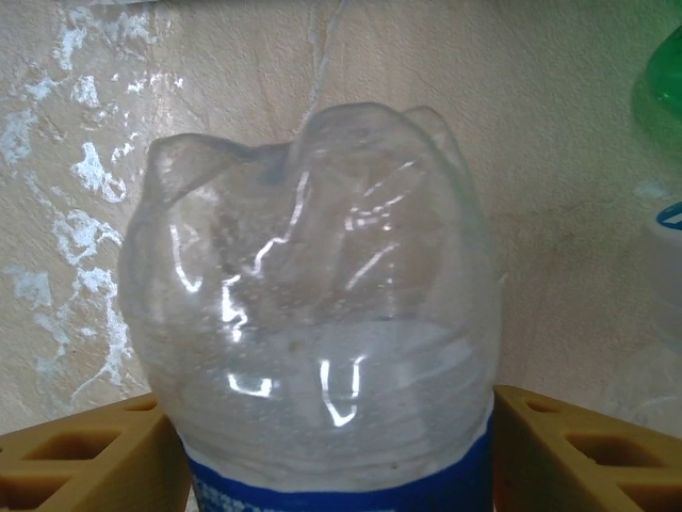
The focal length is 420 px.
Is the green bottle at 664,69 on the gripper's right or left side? right
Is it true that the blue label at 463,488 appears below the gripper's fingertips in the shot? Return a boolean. true
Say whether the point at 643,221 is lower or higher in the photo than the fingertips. higher
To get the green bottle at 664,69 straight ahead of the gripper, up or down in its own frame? up
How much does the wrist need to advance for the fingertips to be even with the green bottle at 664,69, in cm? around 2.1 centimetres
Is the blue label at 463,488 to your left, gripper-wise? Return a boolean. false
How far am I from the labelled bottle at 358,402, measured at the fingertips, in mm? around 33 millimetres
